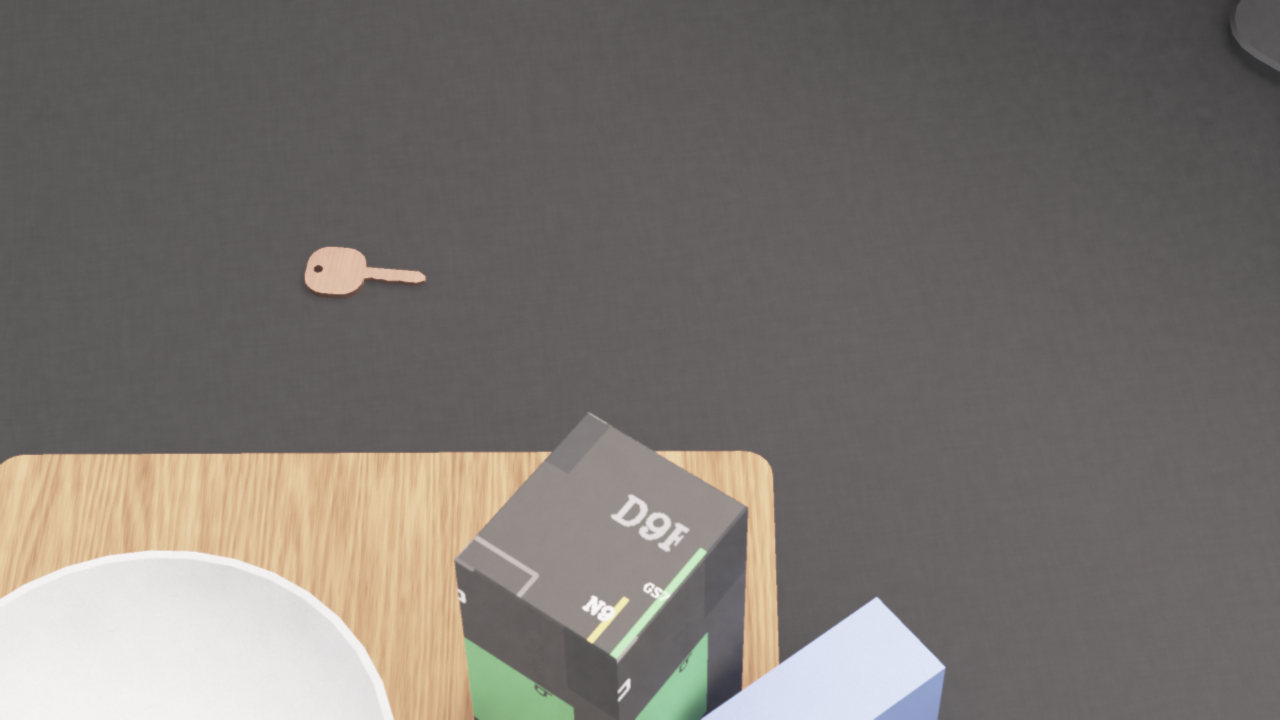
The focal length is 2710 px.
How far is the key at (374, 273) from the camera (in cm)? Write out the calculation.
True span ≈ 4.6 cm
Edge pixels: (306, 273), (419, 273)
Span in pixels = 419 - 306 = 113 px
Distance from the camera = focal length × true span / span in pixels = 2710 × 4.6 / 113 = 110.3 cm
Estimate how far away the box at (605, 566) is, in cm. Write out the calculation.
True span ≈ 9.9 cm
Edge pixels: (455, 566), (746, 566)
Span in pixels = 746 - 455 = 291 px
Distance from the camera = focal length × true span / span in pixels = 2710 × 9.9 / 291 = 92.2 cm
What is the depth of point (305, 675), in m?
0.96
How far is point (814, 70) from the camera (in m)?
1.16
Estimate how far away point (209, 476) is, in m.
1.04
